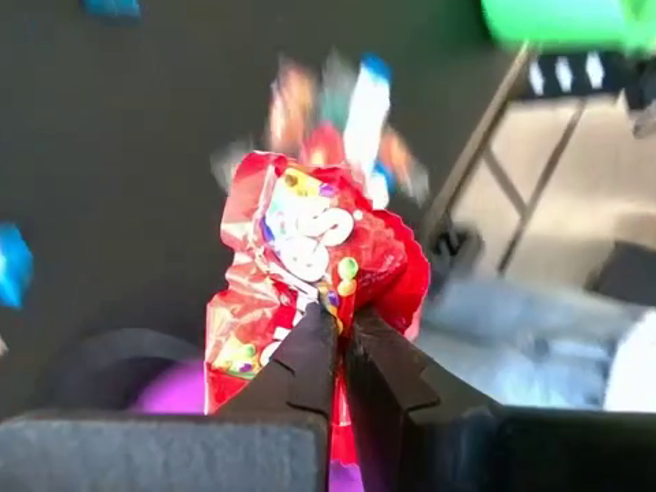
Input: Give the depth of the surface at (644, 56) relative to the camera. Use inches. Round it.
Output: ~28 in
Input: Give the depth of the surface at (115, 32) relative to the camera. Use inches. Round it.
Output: ~10 in
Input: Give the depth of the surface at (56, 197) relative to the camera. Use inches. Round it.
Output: ~10 in
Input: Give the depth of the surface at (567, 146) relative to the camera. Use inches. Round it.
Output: ~100 in
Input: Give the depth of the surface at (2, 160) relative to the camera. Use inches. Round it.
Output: ~9 in
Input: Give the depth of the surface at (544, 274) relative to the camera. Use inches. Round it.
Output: ~102 in
